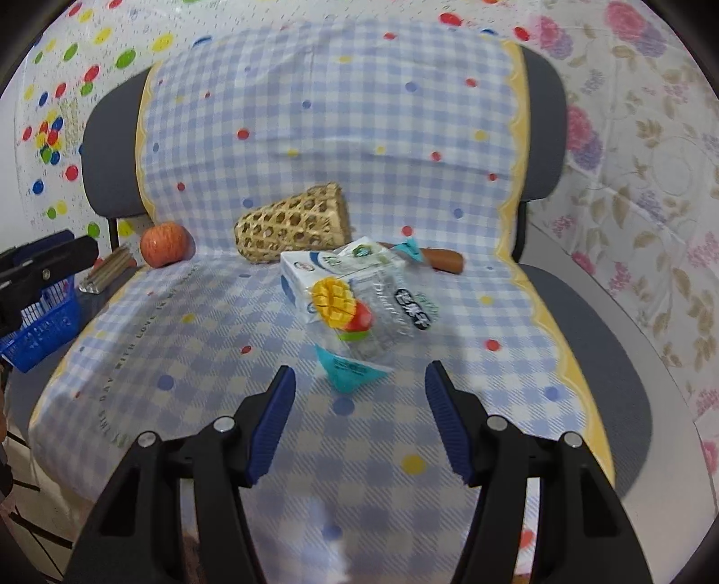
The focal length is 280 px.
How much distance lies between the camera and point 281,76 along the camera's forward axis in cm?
25.1

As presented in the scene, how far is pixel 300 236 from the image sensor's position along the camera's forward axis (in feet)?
0.98

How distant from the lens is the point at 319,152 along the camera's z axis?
30.9cm

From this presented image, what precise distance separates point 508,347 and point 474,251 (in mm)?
185

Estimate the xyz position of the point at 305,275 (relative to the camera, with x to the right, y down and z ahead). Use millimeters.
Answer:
(-45, -24, 228)

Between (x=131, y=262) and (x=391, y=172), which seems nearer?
(x=391, y=172)

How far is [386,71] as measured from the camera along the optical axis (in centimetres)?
25.5

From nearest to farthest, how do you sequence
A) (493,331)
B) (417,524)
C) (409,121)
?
(417,524) < (493,331) < (409,121)

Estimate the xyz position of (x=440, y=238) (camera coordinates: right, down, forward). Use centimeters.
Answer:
(11.5, -9.3, 37.3)

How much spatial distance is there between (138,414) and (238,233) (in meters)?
0.23

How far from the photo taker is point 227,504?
0.04m

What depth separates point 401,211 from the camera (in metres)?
0.36

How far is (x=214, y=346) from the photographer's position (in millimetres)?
215

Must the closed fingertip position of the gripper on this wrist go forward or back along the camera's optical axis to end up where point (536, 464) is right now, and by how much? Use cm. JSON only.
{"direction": "back", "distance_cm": 6.9}

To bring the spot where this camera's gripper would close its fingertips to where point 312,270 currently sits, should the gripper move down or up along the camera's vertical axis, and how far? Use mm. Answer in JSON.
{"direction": "up", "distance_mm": 66}

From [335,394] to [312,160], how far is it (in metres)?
0.28

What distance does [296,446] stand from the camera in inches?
6.10

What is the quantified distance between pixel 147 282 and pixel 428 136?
0.43 m

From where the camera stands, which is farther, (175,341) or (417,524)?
(175,341)

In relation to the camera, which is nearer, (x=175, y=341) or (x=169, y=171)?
(x=175, y=341)

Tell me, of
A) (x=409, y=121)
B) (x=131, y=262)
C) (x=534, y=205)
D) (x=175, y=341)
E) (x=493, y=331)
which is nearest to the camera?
(x=175, y=341)

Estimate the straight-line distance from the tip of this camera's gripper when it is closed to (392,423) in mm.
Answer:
65

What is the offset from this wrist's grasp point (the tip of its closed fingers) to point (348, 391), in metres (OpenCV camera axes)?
(-0.009, 0.026, 0.062)

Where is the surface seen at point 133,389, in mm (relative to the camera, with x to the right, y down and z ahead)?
(-191, 72, 169)

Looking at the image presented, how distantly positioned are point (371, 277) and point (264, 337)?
0.11 m

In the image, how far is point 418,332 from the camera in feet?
0.79

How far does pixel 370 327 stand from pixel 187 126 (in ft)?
1.20
